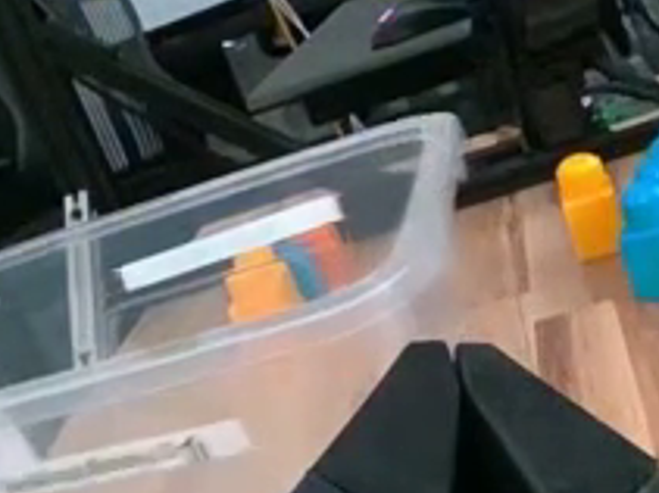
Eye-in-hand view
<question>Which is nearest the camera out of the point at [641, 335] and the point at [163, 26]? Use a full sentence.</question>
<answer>Looking at the point at [641, 335] and the point at [163, 26], what sits nearer the lens is the point at [641, 335].</answer>
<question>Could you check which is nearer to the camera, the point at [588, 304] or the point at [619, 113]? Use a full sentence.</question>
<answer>Out of the point at [588, 304] and the point at [619, 113], closest to the camera is the point at [588, 304].</answer>
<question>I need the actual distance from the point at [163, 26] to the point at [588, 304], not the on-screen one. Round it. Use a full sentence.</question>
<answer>Measured in 3D, the distance from the point at [163, 26] to the point at [588, 304] is 332cm.</answer>
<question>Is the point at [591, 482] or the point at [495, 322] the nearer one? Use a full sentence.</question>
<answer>In the comparison between the point at [591, 482] and the point at [495, 322], the closer to the camera is the point at [591, 482].</answer>
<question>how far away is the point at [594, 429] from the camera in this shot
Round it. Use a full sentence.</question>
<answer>The point at [594, 429] lies at roughly 8cm from the camera.</answer>
